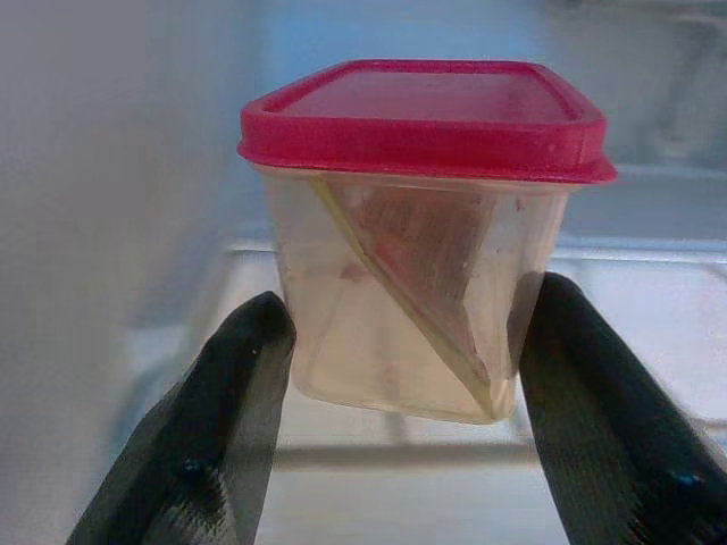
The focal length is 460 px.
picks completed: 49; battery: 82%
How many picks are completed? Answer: 49 picks
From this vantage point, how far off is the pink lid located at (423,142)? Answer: 6.9 cm
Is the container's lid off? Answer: No, the lid is on the container.
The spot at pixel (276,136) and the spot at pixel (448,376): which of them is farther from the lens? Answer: the spot at pixel (448,376)
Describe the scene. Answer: Two dark gripper fingers are on either side of a clear plastic container with a reddish-pink lid. Something flat with a pale edge sits diagonally inside it. The background is a blurry, pale interior with what looks like a shelf.
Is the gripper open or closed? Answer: Partly open, around a container
